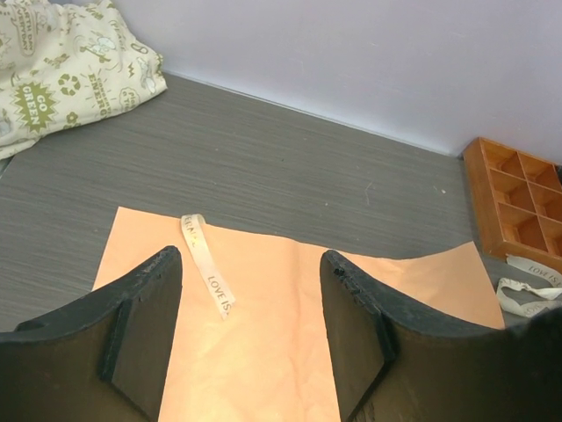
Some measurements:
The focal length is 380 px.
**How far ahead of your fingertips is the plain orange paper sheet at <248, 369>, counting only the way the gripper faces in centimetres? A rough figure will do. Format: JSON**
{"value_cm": 6}

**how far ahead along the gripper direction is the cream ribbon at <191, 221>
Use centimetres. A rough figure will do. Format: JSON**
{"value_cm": 24}

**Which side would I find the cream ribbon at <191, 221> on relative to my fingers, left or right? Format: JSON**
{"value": "left"}

